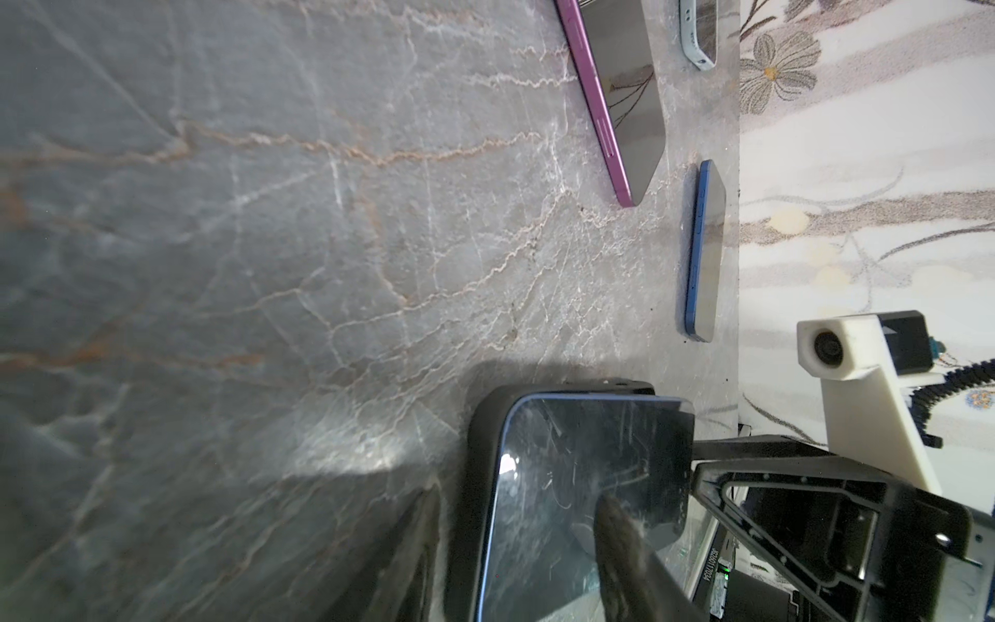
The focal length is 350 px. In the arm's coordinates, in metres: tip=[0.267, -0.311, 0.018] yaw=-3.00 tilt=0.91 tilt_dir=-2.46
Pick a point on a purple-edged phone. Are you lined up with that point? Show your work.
Purple-edged phone: pixel (602, 24)
Spot straight below the gripper: (469, 487)
Gap right in the picture ≈ 0.076 m
Gap up in the picture ≈ 0.163 m
Picture right, in the arm's axes = (cos(yaw), sin(yaw)) = (cos(-3.00), sin(-3.00)) = (-0.990, -0.141)
Picture up, in the arm's axes = (-sin(yaw), cos(yaw)) = (0.141, -0.990)
Move = gap right × picture right + gap up × picture up = 0.076 × (-0.990, -0.141) + 0.163 × (0.141, -0.990) = (-0.052, -0.172) m
Goal = tip + move = (0.267, -0.311) + (-0.052, -0.172) = (0.215, -0.483) m
Length of the move = √((-0.052)² + (-0.172)²) = 0.180 m
Lined up (within 0.02 m)? 0.180 ≥ 0.02, so no
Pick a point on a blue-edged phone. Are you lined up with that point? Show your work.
Blue-edged phone: pixel (710, 208)
Spot straight below the gripper: (469, 487)
Gap right in the picture ≈ 0.283 m
Gap up in the picture ≈ 0.122 m
Picture right, in the arm's axes = (cos(yaw), sin(yaw)) = (cos(-3.00), sin(-3.00)) = (-0.990, -0.141)
Picture up, in the arm's axes = (-sin(yaw), cos(yaw)) = (0.141, -0.990)
Move = gap right × picture right + gap up × picture up = 0.283 × (-0.990, -0.141) + 0.122 × (0.141, -0.990) = (-0.263, -0.161) m
Goal = tip + move = (0.267, -0.311) + (-0.263, -0.161) = (0.004, -0.472) m
Length of the move = √((-0.263)² + (-0.161)²) = 0.308 m
Lined up (within 0.02 m)? 0.308 ≥ 0.02, so no
